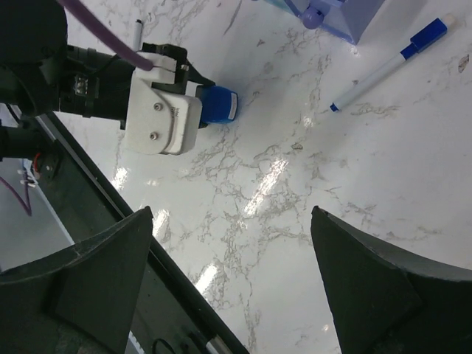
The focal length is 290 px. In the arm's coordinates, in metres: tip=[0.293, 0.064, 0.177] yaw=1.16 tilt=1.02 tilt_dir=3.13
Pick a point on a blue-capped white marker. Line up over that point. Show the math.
Blue-capped white marker: pixel (439, 26)
Going straight down, the gripper lands at: (319, 202)
Error right in the image ≈ 0.102 m
Error up in the image ≈ 0.143 m
Image right, in the arm's axes = (cos(yaw), sin(yaw)) = (cos(1.16), sin(1.16)) = (0.399, 0.917)
Image up, in the arm's axes = (-sin(yaw), cos(yaw)) = (-0.917, 0.399)
Move = error right × image right + error up × image up = 0.102 × (0.399, 0.917) + 0.143 × (-0.917, 0.399) = (-0.090, 0.151) m
New position = tip + move = (0.293, 0.064) + (-0.090, 0.151) = (0.203, 0.215) m
Length of the move = √((-0.090)² + 0.151²) = 0.176 m
Lined up before the move (within 0.02 m)? 0.176 ≥ 0.02, so no
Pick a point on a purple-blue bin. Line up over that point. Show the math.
Purple-blue bin: pixel (344, 18)
Going straight down, the gripper lands at: (319, 202)
Error right in the image ≈ 0.040 m
Error up in the image ≈ 0.146 m
Image right, in the arm's axes = (cos(yaw), sin(yaw)) = (cos(1.16), sin(1.16)) = (0.399, 0.917)
Image up, in the arm's axes = (-sin(yaw), cos(yaw)) = (-0.917, 0.399)
Move = error right × image right + error up × image up = 0.040 × (0.399, 0.917) + 0.146 × (-0.917, 0.399) = (-0.118, 0.095) m
New position = tip + move = (0.293, 0.064) + (-0.118, 0.095) = (0.175, 0.159) m
Length of the move = √((-0.118)² + 0.095²) = 0.151 m
Lined up before the move (within 0.02 m)? 0.151 ≥ 0.02, so no
